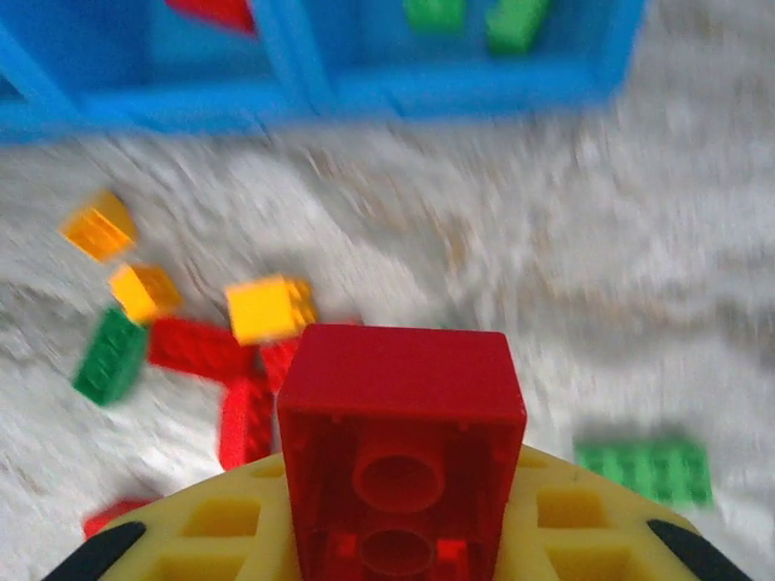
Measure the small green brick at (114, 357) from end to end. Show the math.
True span: about 6.1 cm
Endpoints: (94, 402), (131, 322)
Apparent span = sqrt((131 - 94)^2 + (402 - 322)^2) = 88 px
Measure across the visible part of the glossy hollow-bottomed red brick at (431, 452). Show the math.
True span: about 2.9 cm
Endpoints: (283, 452), (517, 452)
Apparent span = 517 - 283 = 234 px
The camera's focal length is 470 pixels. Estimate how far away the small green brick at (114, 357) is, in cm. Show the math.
Depth = focal length * true span / apparent span = 470 * 6.1 / 88 = 32.6 cm
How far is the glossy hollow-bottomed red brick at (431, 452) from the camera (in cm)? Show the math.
Depth = focal length * true span / apparent span = 470 * 2.9 / 234 = 5.8 cm
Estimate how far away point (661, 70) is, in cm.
26.3
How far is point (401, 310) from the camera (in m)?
0.294
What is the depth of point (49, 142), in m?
0.345
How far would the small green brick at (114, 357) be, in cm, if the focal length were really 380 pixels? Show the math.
Depth = focal length * true span / apparent span = 380 * 6.1 / 88 = 26.3 cm
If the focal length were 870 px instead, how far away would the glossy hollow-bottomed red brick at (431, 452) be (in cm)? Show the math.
Depth = focal length * true span / apparent span = 870 * 2.9 / 234 = 10.8 cm
